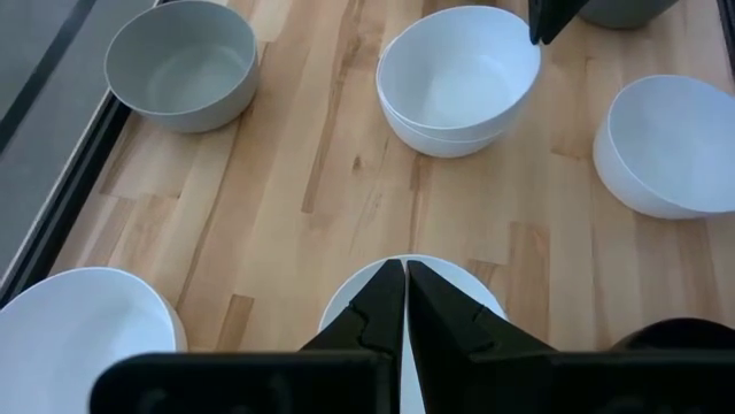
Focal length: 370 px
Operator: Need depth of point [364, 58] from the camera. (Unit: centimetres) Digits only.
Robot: 47
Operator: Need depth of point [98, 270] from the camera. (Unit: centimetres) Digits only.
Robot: 31
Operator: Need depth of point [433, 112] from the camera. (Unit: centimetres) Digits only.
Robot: 43
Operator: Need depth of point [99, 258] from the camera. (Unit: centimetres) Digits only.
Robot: 37
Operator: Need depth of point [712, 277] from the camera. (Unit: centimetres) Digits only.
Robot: 38
